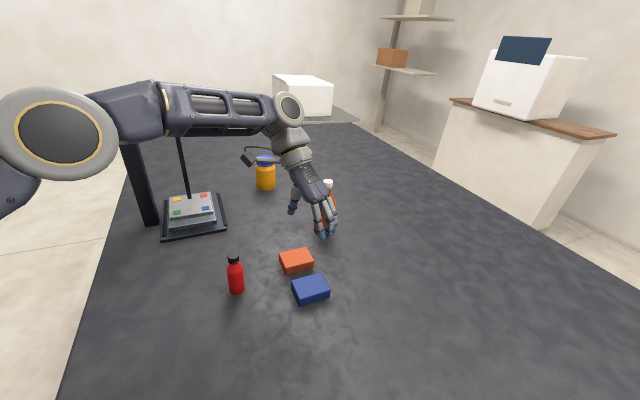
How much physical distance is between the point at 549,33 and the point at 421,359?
3367 mm

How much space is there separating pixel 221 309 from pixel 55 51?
3.753 m

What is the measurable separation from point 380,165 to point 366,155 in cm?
13.1

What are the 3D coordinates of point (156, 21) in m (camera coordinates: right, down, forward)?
(-1.799, -1.964, 2.966)

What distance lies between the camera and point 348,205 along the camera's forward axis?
1008 mm

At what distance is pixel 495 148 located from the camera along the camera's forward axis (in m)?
2.408

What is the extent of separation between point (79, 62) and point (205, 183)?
3.131m

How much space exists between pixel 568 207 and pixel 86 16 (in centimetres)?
514.4

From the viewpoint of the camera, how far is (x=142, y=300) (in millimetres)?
600

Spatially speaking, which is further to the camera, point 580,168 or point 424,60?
point 424,60

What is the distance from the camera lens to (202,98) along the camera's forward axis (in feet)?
1.340

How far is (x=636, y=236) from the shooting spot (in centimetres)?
221.5

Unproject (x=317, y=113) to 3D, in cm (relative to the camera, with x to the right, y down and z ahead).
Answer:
(-2.4, -82.3, 256.6)

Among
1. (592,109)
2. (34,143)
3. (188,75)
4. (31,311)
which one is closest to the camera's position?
(34,143)

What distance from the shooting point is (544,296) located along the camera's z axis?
706mm

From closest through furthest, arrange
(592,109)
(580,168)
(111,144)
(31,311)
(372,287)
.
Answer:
(111,144)
(372,287)
(31,311)
(580,168)
(592,109)

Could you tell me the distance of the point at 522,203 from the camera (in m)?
2.272

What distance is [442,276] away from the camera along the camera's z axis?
737 mm

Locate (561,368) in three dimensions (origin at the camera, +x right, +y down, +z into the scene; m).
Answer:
(0.489, 0.342, 0.546)

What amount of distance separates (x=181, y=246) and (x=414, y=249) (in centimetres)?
68.0

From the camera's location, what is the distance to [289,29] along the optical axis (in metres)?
3.534

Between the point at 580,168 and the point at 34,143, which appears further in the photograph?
the point at 580,168

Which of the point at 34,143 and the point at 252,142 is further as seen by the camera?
the point at 252,142
